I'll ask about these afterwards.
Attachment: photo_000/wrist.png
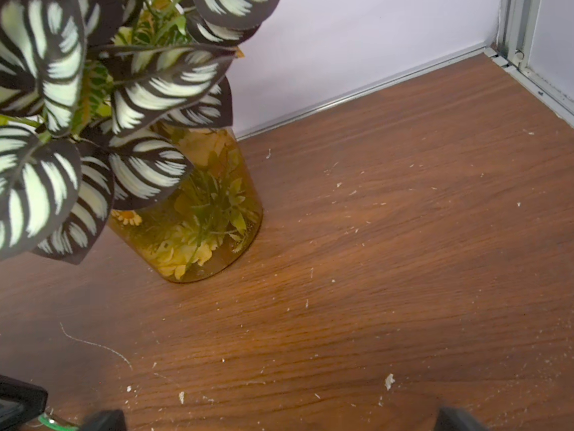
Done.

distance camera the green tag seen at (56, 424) approximately 0.289m
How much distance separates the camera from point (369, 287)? approximately 0.290m
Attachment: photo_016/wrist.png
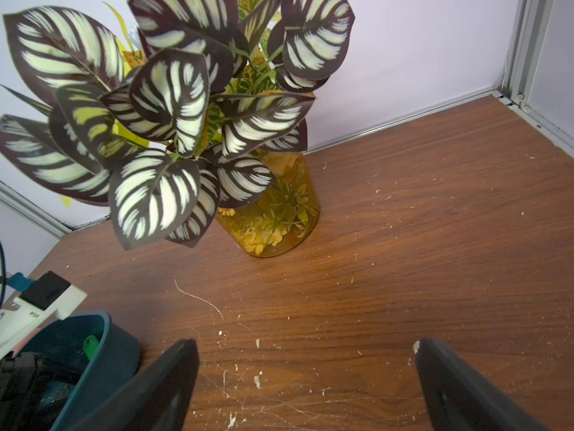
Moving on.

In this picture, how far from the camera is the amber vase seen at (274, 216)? approximately 0.320m
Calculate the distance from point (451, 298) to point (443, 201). approximately 0.128m
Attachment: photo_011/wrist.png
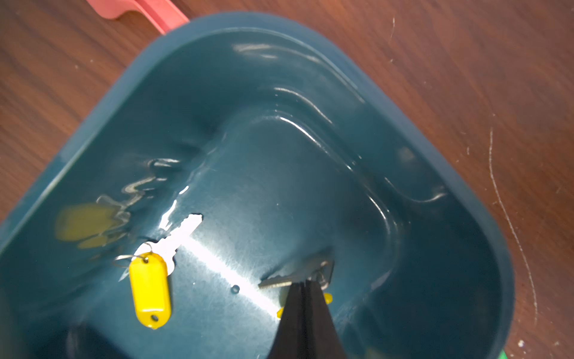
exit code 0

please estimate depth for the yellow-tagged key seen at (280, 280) approximately 0.134m
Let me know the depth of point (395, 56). approximately 0.139m
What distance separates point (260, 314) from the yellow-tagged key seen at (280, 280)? approximately 0.027m
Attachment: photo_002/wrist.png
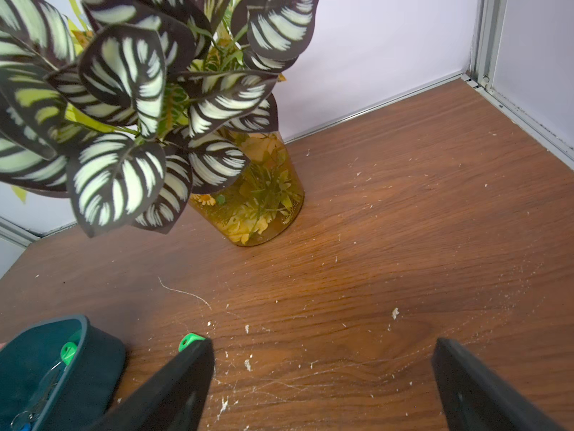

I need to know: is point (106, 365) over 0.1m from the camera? yes
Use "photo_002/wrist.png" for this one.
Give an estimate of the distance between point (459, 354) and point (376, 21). approximately 0.476m
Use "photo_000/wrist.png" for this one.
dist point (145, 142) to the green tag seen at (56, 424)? approximately 0.277m
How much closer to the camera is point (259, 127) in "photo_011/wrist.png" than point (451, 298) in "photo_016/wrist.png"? 0.099m
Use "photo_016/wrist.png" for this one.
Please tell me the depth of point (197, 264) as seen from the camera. approximately 0.429m
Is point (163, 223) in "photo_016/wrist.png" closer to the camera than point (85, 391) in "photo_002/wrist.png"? yes
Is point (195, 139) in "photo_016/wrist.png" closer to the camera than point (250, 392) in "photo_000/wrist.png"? yes
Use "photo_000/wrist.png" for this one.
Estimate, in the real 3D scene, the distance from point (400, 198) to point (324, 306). approximately 0.134m
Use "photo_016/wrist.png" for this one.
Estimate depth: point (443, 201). approximately 0.303m
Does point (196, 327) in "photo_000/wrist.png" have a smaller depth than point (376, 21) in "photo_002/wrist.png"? yes
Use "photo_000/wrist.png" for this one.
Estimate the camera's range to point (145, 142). approximately 0.187m
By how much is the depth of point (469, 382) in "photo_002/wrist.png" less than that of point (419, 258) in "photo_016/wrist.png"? 0.199m
